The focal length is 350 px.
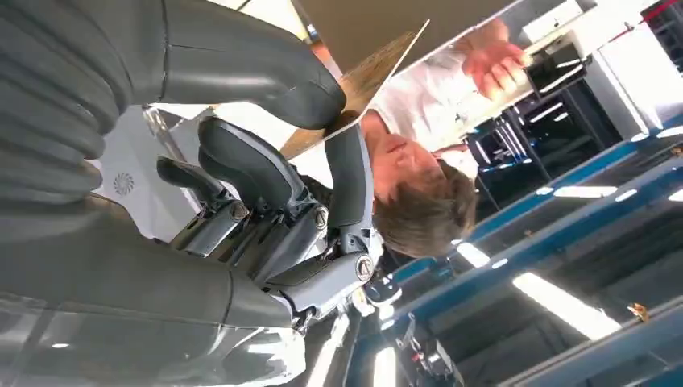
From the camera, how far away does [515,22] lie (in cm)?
241.6

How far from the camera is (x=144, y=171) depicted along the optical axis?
1.41 metres

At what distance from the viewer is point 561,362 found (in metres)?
2.04

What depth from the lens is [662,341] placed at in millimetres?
1919

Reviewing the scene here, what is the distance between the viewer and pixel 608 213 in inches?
141.57

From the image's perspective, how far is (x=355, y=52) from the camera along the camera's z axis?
0.36 metres

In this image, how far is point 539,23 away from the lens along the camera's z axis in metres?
2.37

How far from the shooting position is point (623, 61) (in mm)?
4547
